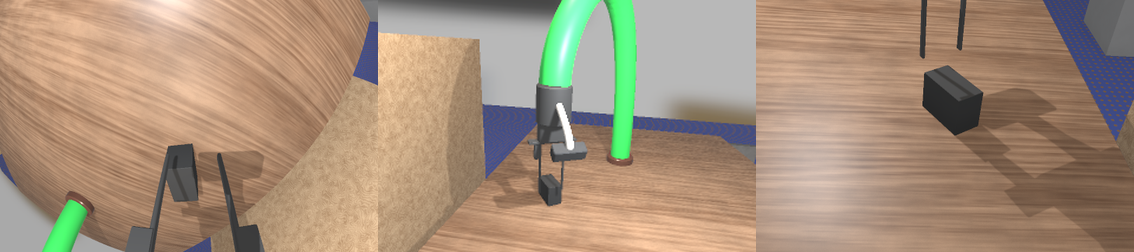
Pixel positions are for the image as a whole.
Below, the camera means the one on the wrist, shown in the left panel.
planar end effector move to the block: 1 cm to the left; 3 cm down
camera depth of the block: 17 cm
